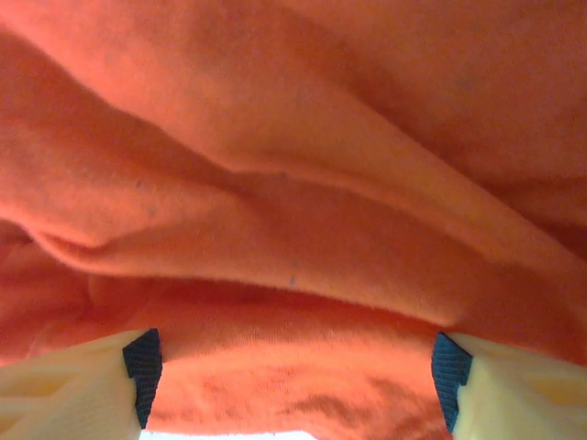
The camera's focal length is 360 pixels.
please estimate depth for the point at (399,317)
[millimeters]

98 mm

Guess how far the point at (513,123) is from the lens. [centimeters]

7.5 cm

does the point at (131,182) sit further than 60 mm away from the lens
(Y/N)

Y

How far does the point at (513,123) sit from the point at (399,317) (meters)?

0.055 m

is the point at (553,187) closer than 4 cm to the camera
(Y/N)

N

